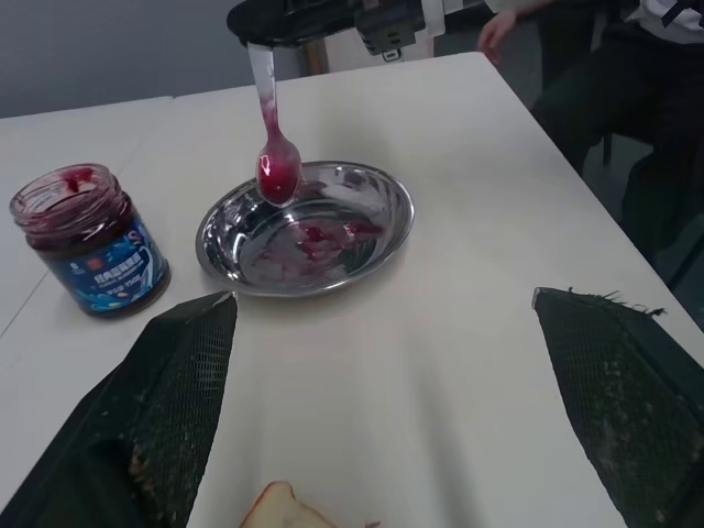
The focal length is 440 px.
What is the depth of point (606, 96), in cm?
91.4
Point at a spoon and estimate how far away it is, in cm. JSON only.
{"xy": [277, 174], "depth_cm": 25.8}
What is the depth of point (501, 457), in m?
0.178
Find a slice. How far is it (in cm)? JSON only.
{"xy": [288, 508], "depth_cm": 16.0}
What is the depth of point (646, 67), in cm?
87.2
